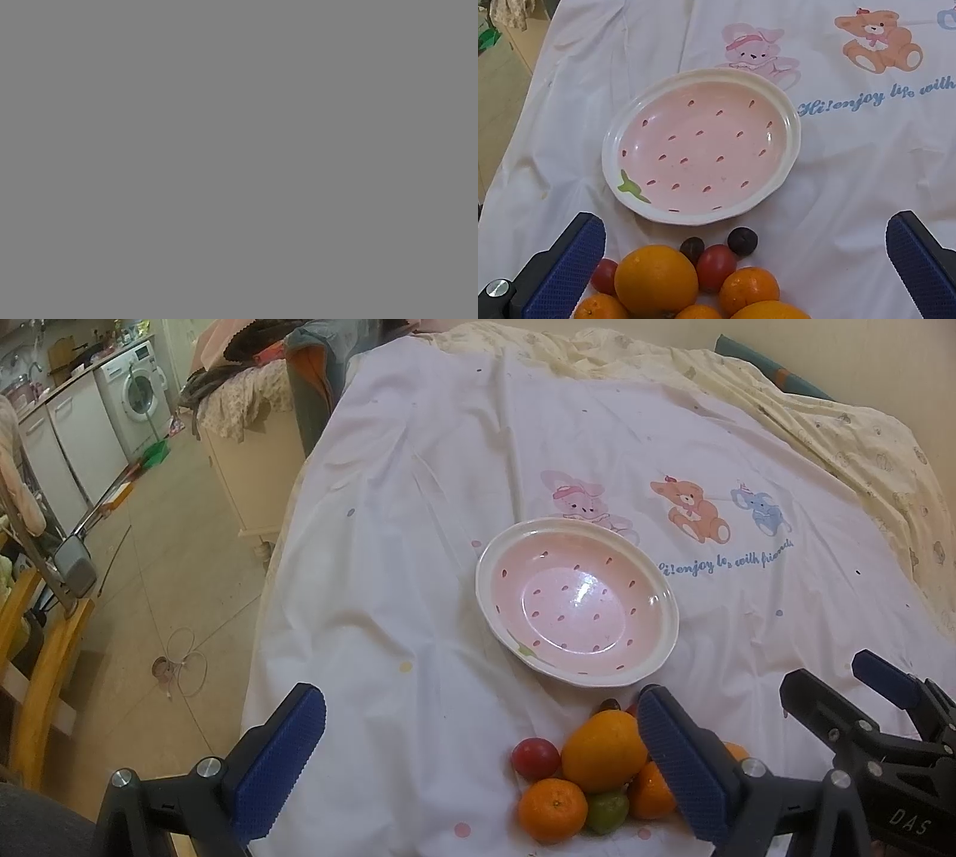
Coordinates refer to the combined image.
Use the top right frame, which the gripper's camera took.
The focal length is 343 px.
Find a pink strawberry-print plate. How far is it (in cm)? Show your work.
Position in the image: (788, 118)
Edge pixels: (614, 195), (789, 100)
Apparent size = sqrt((789 - 614)^2 + (195 - 100)^2) = 199 px
Real size: about 19.6 cm
Distance = focal length * real size / apparent size = 343 * 19.6 / 199 = 33.8 cm
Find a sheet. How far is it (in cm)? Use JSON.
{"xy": [925, 164], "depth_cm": 28.3}
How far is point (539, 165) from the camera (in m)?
0.318
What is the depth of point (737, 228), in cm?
27.9
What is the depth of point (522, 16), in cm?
74.4
